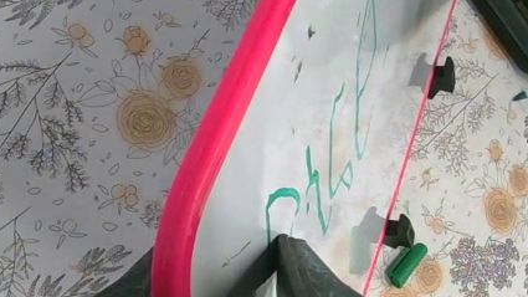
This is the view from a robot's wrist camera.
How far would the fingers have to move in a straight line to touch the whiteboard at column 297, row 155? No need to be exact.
3 cm

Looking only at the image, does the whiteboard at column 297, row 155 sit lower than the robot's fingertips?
no

